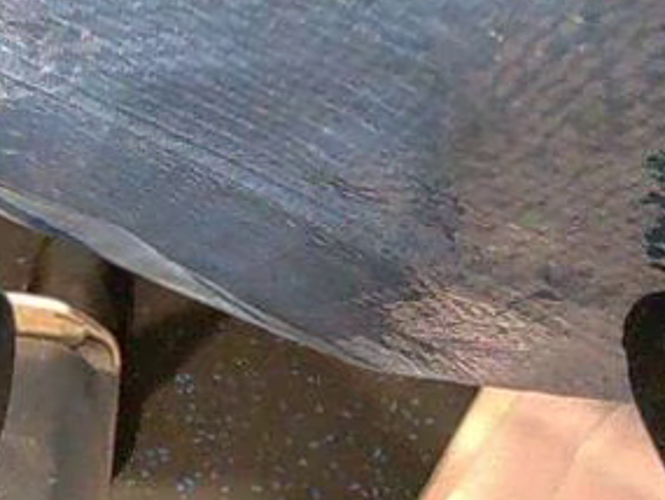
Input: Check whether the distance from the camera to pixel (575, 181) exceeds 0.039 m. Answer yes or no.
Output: yes
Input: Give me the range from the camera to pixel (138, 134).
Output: 11.9 cm
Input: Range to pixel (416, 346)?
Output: 17.8 cm
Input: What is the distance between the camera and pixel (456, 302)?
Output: 14.1 cm
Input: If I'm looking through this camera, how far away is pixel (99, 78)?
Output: 10.5 cm
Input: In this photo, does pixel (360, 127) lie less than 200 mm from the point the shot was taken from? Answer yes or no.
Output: yes
